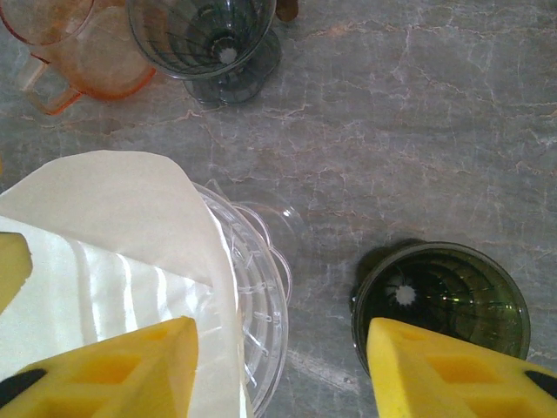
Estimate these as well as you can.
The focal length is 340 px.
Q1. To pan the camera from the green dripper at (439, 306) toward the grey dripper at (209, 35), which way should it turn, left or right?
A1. left

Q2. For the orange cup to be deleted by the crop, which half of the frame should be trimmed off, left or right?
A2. left

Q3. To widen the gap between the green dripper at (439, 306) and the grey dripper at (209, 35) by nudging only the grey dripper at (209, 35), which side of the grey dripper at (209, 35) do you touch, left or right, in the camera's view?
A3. right

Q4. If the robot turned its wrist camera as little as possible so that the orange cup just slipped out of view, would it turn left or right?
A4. right

